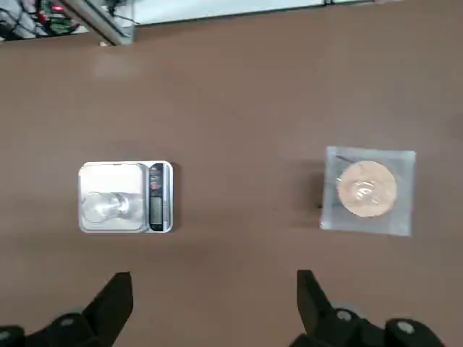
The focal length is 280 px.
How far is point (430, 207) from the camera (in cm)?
51.3
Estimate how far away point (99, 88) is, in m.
0.62
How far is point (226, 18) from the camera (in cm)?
58.6
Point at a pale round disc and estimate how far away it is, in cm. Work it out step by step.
Pixel: (367, 187)
Edges: (338, 189), (396, 189)
Apparent size = 396 - 338 = 58 px
Physical size: about 8.4 cm
Distance from the camera = focal length * physical size / apparent size = 280 * 8.4 / 58 = 40.6 cm
